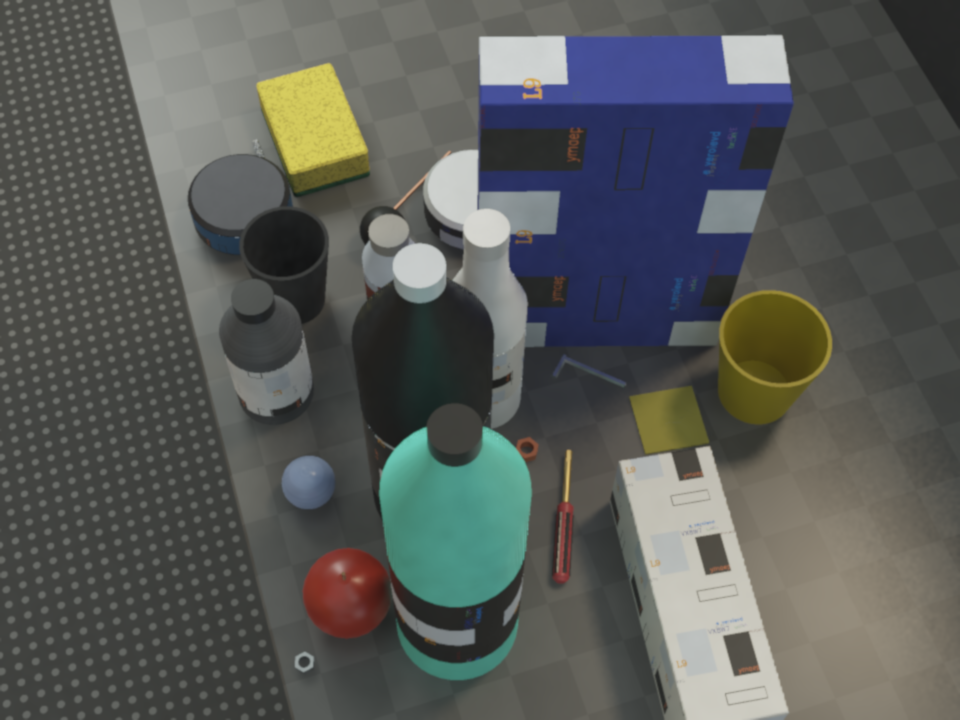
Depth reading at point [251, 575]? (Unit: cm) Number only.

177.6

Let me know the depth of the ball at [308, 482]. (Unit: cm) Number only.

100.8

what is distance of the nut at [529, 444] to the camera
(Unit: cm) Number only.

106.3

how far is it the nut at [529, 444] to the sponge at [313, 130]
(Unit: cm) Number only.

33.6

When you look at this photo, can you tell me which of the two, the box at [629, 177] or point [704, 33], is positioned farther away from the camera that took it?

point [704, 33]

How far into the scene is the sponge at [313, 130], counting from the camera? (Unit: cm) Number only.

117.2

How far is point [594, 304] from me, looking through this camera? (Unit: cm) Number only.

105.4

Please verify whether the lens is less than 300 centimeters from point [369, 97]. Return a boolean.

true

